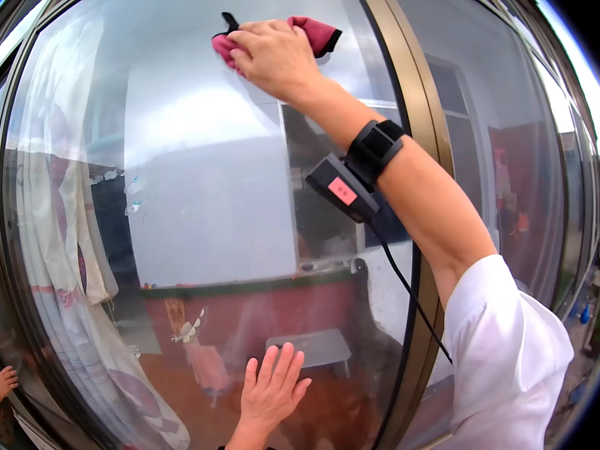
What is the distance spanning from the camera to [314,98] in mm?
187

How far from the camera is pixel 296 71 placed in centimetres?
19.2

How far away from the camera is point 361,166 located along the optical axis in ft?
0.651

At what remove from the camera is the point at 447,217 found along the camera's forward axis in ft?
0.532

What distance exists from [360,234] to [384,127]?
160.8cm

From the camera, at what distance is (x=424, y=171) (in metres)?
0.169

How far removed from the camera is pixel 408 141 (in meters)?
0.179

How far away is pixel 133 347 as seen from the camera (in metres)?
0.252

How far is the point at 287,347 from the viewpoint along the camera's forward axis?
0.903 ft

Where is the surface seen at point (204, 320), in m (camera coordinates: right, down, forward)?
(-0.122, 0.125, 0.264)

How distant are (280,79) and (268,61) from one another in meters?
0.025

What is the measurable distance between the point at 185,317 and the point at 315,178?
1748 mm

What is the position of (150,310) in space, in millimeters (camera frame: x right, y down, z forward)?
(-1383, 818, 1731)

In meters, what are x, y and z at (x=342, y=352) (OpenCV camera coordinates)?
(0.308, 0.847, 1.363)

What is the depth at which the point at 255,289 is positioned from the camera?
54.86 inches
